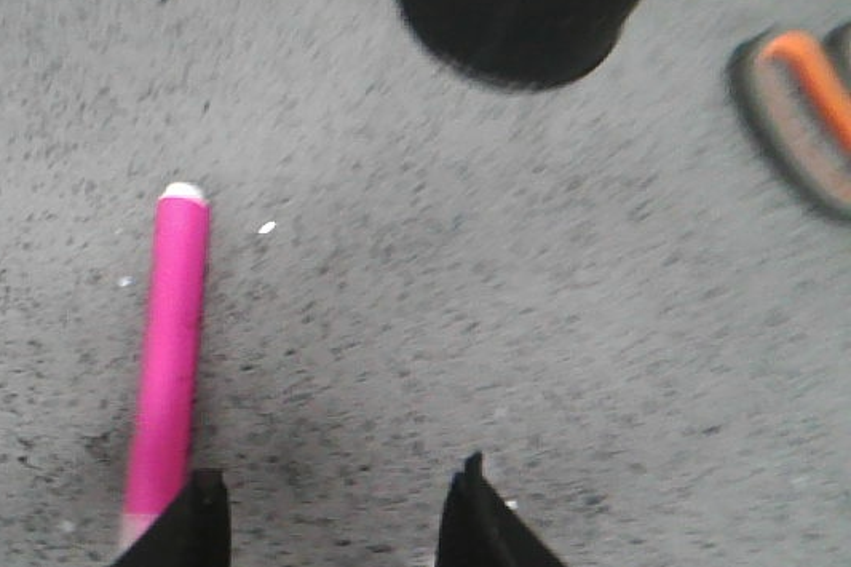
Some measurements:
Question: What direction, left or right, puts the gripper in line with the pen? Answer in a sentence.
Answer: The answer is left.

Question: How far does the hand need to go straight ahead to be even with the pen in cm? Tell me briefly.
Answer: Still 11.0 cm.

